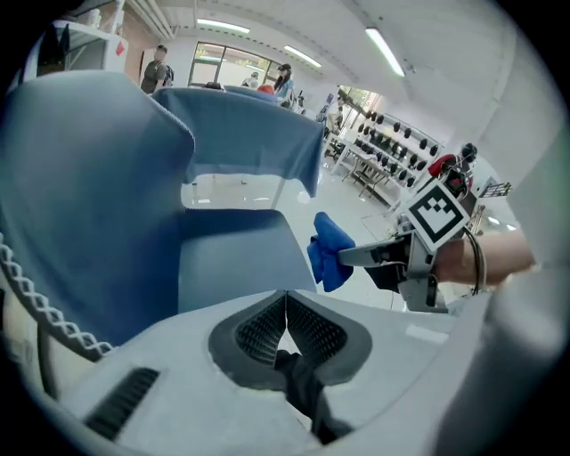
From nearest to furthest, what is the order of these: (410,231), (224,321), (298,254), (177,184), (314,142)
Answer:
(224,321)
(410,231)
(177,184)
(298,254)
(314,142)

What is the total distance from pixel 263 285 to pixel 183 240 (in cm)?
26.2

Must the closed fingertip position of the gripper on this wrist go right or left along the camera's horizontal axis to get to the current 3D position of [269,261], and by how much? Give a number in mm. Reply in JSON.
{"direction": "left", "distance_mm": 53}

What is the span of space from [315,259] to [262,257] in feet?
0.659

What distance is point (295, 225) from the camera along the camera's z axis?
3.964ft

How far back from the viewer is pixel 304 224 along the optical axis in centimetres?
126.6

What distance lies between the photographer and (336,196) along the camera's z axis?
6.614ft

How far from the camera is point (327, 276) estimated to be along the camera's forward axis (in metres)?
0.223

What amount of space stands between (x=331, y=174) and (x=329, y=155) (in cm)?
140.8

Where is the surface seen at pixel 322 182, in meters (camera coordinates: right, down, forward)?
(0.668, -0.747, 2.231)

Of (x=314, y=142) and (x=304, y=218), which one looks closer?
(x=314, y=142)

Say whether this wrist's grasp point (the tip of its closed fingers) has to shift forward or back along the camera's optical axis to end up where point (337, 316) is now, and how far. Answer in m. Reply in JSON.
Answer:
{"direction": "back", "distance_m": 0.045}

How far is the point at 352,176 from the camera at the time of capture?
10.307ft

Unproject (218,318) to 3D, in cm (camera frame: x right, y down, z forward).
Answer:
(-3.8, 5.4, 6.4)

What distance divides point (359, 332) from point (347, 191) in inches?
105.10

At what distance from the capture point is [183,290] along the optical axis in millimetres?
253

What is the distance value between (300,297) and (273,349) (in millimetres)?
50

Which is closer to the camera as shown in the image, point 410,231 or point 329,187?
point 410,231

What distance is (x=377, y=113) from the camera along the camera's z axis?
250.0cm

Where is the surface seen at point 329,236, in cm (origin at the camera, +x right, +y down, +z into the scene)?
(7.7, 2.0, 22.6)

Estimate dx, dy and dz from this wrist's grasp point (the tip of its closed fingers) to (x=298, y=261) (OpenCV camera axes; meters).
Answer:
(0.039, 0.067, 0.323)

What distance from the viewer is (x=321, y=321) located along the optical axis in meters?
0.067

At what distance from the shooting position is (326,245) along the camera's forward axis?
0.741 feet

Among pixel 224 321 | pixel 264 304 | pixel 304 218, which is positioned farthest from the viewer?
pixel 304 218

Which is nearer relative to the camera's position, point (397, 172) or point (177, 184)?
point (177, 184)

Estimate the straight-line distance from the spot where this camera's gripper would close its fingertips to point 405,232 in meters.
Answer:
0.150

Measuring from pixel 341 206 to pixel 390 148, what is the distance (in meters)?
2.493
